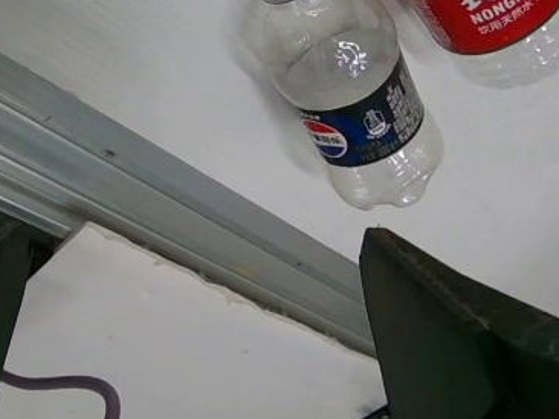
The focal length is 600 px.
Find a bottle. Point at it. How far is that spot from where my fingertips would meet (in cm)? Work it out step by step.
Where the fingertips would meet: at (191, 238), depth ≈ 14.9 cm
Bottle: at (332, 54), depth ≈ 25.4 cm
Forward = object depth − fingertip depth = 25.4 − 14.9 = 10.5 cm
Right of the fingertips ≈ 5.6 cm
Down from the fingertips ≈ -6.6 cm
Total distance = √(forward² + right² + down²) = √(10.5² + 5.6² + (-6.6)²) = 13.6 cm
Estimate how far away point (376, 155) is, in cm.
29.0
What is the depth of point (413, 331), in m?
0.109
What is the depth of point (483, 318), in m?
0.086
